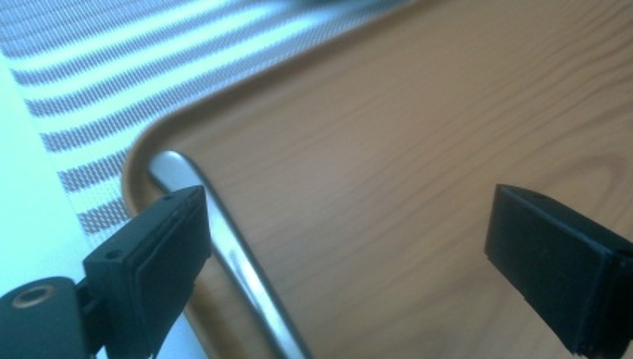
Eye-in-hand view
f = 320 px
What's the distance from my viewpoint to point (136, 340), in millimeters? Approx. 61 mm.
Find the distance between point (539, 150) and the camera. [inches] Approx. 6.7 in.
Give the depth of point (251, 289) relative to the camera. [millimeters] Approx. 123 mm.
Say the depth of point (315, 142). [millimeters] Approx. 156 mm.
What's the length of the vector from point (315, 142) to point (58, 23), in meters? Approx. 0.160 m.
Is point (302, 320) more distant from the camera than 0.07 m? Yep.
